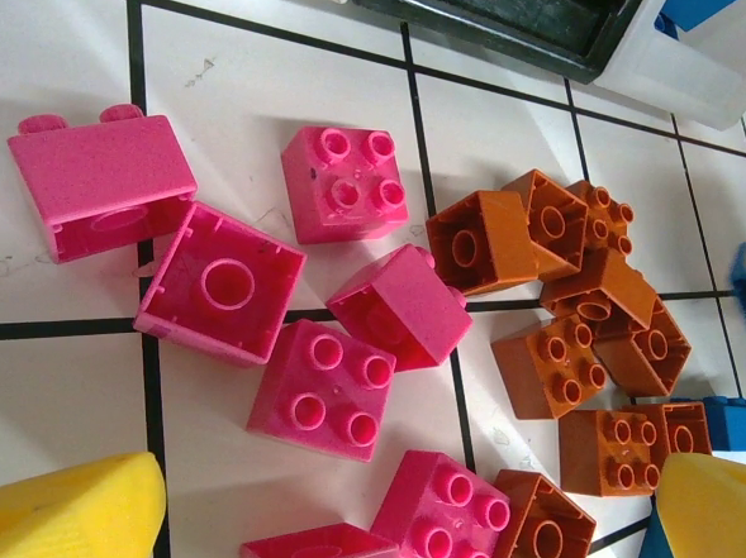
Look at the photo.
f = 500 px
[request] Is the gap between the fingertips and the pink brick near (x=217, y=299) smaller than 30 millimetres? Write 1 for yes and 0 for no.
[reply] 0
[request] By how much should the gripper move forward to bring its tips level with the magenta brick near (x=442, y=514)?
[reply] 33 millimetres along the approach axis.
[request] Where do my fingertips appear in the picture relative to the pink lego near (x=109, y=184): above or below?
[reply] In the picture, the fingertips are below the pink lego near (x=109, y=184).
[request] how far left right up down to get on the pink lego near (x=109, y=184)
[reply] Correction is 64 millimetres left and 46 millimetres up.
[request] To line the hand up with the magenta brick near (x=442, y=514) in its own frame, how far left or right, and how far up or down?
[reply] The in-plane displacement from the gripper axis to the magenta brick near (x=442, y=514) amounts to 10 millimetres right and 50 millimetres down.
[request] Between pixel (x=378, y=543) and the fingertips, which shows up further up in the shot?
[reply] The fingertips are further up in the shot.
